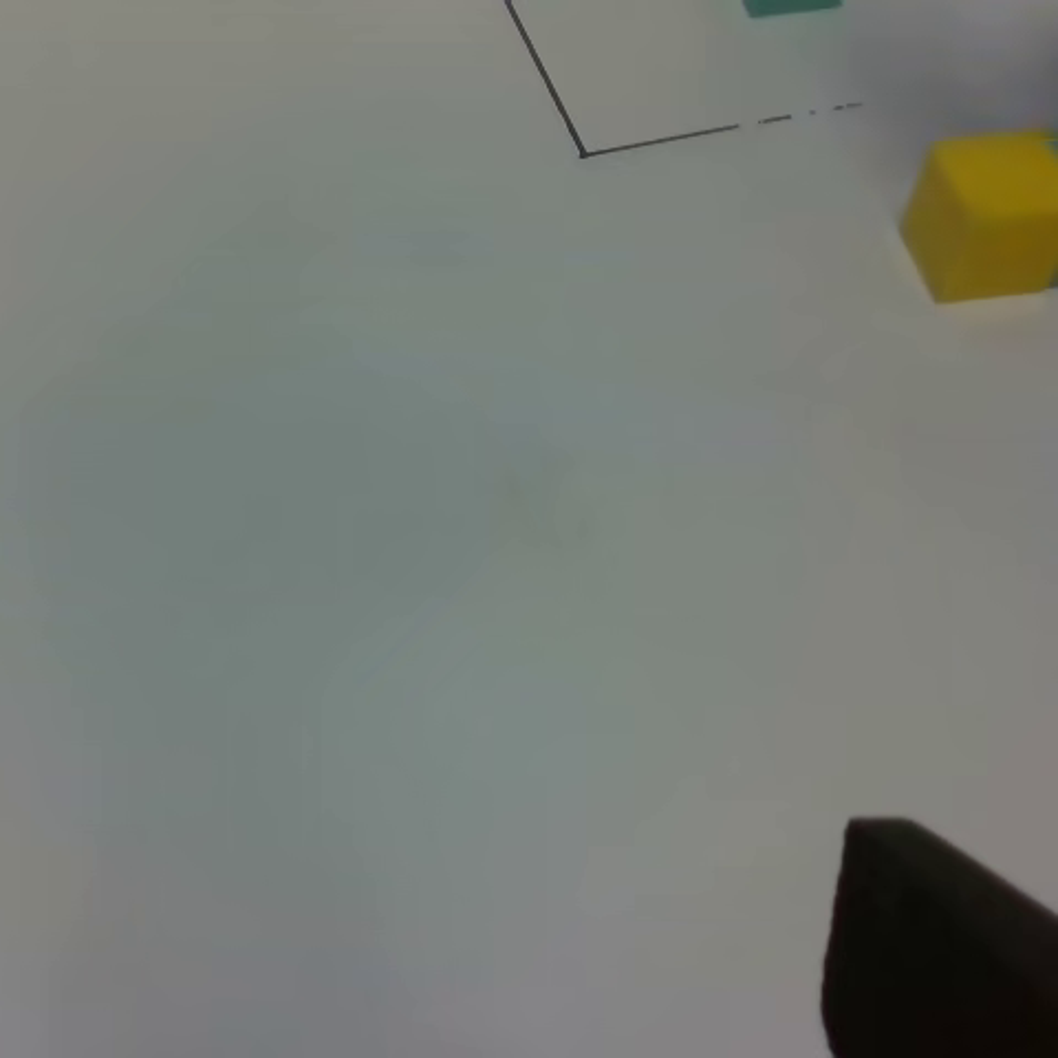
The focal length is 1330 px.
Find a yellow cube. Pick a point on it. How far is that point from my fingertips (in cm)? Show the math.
Where the fingertips would meet: pixel (401, 863), depth: about 12.4 cm
Yellow cube: pixel (981, 214), depth: about 46.7 cm
Ahead = object depth - fingertip depth = 46.7 - 12.4 = 34.3 cm
Right of the fingertips: about 21.0 cm
Down from the fingertips: about -14.2 cm
Straight-line distance = sqrt(ahead^2 + right^2 + down^2) = sqrt(34.3^2 + 21.0^2 + (-14.2)^2) = 42.7 cm
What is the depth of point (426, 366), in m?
0.471
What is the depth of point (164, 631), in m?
0.400
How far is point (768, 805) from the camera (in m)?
0.363
